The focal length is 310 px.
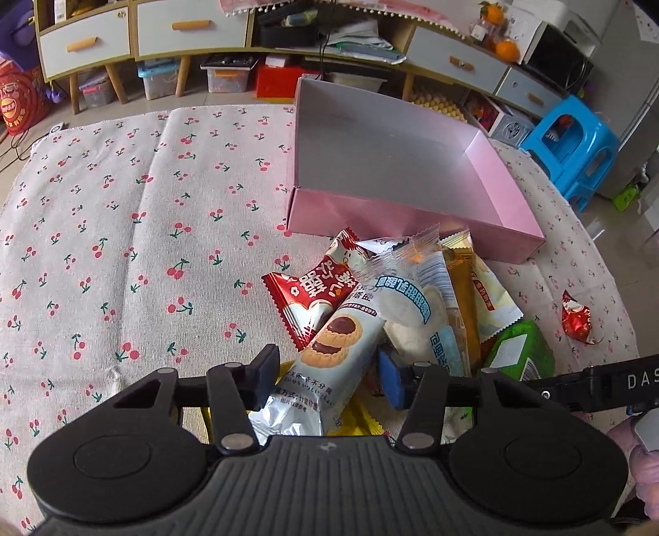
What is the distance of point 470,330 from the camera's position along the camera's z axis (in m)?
0.193

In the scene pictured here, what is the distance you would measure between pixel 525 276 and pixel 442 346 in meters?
0.198

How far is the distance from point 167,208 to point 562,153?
1.746 metres

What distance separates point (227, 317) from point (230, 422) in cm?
12.3

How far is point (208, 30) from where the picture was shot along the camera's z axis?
0.645 m

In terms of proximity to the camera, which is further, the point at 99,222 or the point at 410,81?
the point at 410,81

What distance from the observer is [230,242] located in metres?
0.212

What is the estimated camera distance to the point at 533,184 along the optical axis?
0.383 metres

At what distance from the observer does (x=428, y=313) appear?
0.468 feet

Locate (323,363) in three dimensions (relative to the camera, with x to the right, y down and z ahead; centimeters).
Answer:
(-0.1, 3.6, 12.8)

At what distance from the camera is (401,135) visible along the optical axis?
0.346 m

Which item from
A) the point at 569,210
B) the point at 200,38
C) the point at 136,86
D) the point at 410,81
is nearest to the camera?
the point at 569,210

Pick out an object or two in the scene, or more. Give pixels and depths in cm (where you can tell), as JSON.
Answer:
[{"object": "open pink box", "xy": [411, 222], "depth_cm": 21.9}, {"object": "clear-wrapped white snack", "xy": [415, 306]}, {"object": "cherry-print cloth", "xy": [123, 246], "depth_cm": 19.2}, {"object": "red-and-white packet", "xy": [313, 297], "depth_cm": 17.6}, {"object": "pale blue tart-biscuit packet", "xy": [329, 359], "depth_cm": 12.9}]

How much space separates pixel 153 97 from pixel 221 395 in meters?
1.163

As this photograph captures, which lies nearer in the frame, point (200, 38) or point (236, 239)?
point (236, 239)

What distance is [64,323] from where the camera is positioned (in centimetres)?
15.2

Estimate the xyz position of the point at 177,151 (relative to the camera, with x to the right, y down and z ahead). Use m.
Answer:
(-0.142, -0.123, 0.250)

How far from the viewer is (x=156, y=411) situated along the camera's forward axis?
0.213 ft
